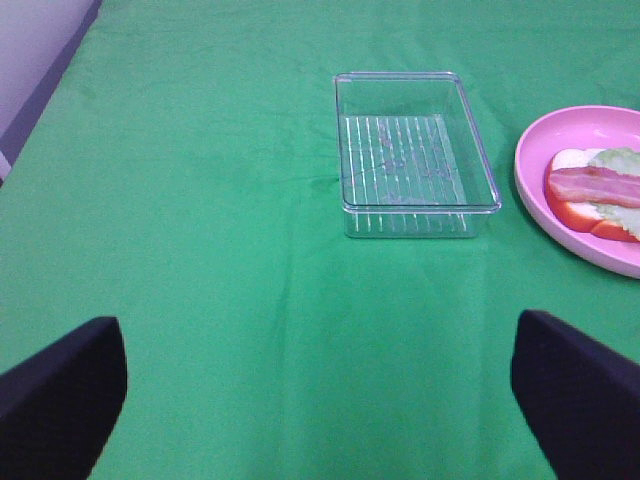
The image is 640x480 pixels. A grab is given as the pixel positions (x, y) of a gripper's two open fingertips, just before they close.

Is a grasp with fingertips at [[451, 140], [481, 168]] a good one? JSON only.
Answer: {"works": false, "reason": "slips"}

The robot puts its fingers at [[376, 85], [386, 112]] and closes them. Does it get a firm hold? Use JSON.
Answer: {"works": true}

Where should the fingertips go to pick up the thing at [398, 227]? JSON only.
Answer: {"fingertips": [[443, 153], [489, 154]]}

